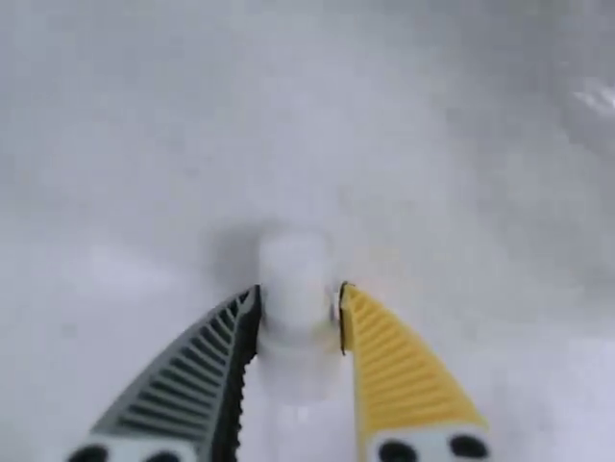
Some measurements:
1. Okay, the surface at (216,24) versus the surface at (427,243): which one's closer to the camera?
The surface at (216,24)
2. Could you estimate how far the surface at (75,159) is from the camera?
14.2 cm
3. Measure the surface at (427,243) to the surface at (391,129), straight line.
4.0 cm
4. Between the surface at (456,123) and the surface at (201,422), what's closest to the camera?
The surface at (201,422)
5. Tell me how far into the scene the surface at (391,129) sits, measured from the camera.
13.4 cm
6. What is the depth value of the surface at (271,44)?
12.7 cm
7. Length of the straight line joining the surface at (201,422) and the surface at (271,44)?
10.1 cm
